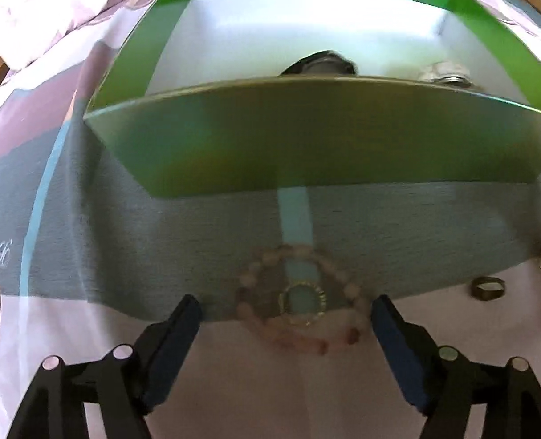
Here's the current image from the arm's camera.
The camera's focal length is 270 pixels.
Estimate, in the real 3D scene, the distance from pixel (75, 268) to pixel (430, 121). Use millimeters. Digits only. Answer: 199
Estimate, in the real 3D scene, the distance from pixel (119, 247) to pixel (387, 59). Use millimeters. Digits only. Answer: 246
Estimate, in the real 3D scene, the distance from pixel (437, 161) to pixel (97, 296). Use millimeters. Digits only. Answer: 183
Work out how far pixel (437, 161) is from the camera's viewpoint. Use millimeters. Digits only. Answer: 122
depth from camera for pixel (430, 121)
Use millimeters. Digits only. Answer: 94
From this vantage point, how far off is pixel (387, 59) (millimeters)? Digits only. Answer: 192
